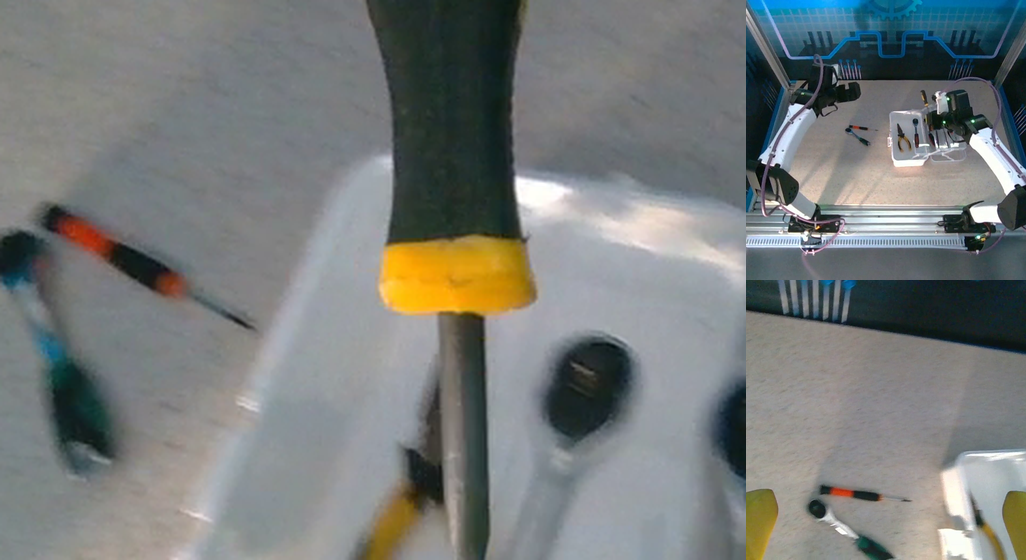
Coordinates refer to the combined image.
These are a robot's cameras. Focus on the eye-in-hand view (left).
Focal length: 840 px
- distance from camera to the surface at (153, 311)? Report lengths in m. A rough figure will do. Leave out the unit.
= 0.42
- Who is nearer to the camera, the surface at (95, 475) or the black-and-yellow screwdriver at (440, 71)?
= black-and-yellow screwdriver at (440, 71)
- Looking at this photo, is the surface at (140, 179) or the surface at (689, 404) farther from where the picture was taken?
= surface at (140, 179)
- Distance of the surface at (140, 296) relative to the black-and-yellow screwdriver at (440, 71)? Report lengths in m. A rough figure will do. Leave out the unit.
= 0.38
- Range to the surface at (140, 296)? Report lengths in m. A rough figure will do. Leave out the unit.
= 0.43
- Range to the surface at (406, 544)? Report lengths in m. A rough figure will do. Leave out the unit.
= 0.32
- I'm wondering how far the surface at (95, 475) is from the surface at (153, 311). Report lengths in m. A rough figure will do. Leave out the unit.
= 0.08
